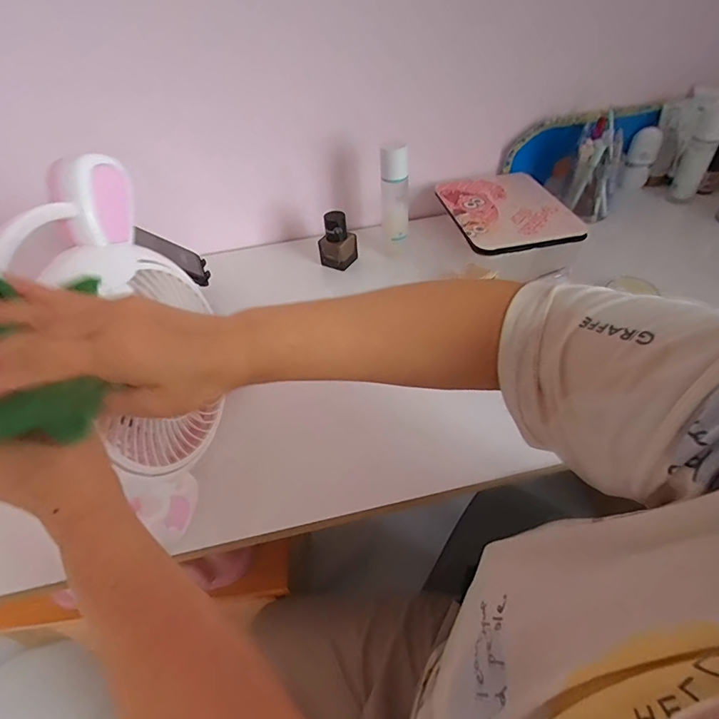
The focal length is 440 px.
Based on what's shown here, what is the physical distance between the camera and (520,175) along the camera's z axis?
764mm

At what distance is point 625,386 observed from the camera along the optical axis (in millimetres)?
236

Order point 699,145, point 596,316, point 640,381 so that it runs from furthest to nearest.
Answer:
1. point 699,145
2. point 596,316
3. point 640,381

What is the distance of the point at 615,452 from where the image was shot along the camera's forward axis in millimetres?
246

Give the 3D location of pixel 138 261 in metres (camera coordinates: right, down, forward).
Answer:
(-0.190, -0.084, 0.377)

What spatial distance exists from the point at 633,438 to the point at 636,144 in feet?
2.51

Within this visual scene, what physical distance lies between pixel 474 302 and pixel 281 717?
0.27 metres

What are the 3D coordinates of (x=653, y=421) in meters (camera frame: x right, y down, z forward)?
(0.151, 0.032, 0.225)

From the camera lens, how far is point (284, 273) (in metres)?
0.74

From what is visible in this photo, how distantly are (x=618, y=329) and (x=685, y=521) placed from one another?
4.09 inches

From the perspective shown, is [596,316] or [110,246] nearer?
[596,316]

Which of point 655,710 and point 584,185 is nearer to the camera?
point 655,710

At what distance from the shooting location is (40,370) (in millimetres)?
228

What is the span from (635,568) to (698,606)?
3.8 centimetres

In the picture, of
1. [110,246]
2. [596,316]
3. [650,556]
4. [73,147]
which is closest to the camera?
[650,556]

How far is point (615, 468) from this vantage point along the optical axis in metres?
0.25

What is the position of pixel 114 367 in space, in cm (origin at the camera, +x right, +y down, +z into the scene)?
(-13.3, 0.4, 23.8)

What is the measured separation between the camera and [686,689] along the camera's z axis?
6.59 inches

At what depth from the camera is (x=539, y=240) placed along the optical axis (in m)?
0.61

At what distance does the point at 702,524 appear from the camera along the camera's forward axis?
0.631 feet

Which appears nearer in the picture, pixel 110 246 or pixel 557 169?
pixel 110 246

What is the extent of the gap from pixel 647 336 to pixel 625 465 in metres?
0.07

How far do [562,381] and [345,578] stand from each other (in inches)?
19.21
